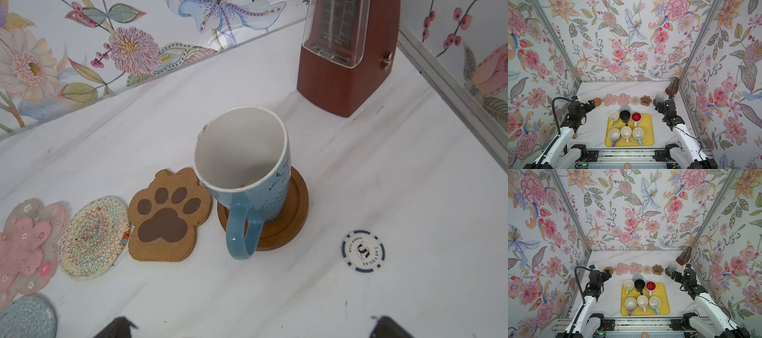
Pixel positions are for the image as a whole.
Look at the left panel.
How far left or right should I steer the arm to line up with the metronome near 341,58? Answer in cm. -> 10.9 centimetres right
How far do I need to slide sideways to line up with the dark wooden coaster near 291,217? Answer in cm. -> 4.9 centimetres right
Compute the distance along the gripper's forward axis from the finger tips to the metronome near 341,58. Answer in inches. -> ~10.0 inches
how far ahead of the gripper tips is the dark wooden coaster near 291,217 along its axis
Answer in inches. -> ~6.7 inches
